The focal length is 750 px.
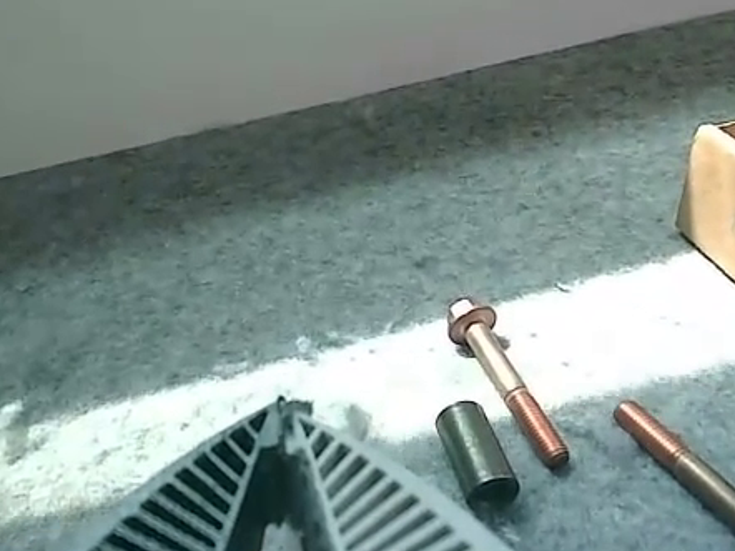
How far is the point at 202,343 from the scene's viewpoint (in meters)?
0.313

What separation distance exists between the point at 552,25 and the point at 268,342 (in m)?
0.296

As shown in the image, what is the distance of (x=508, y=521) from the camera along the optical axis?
9.34 inches

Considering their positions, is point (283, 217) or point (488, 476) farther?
point (283, 217)

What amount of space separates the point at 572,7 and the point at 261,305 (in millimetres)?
290

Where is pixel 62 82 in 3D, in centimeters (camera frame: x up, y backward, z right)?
(10.9, -41.9, -17.2)

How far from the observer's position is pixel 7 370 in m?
0.311

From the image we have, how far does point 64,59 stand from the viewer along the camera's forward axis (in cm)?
41.2

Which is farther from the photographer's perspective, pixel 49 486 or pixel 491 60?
pixel 491 60

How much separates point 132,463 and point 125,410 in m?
0.027

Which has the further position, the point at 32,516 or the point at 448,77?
the point at 448,77

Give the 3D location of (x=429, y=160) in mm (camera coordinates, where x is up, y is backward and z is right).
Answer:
(61, -406, 33)

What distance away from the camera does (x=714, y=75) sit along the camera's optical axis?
0.446 meters

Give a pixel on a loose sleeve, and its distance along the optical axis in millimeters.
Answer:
(478, 453), 241 millimeters

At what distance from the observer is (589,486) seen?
9.65 inches

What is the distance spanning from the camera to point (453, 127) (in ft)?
1.417

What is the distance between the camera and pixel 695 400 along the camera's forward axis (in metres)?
0.269

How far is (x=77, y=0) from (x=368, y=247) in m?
0.207
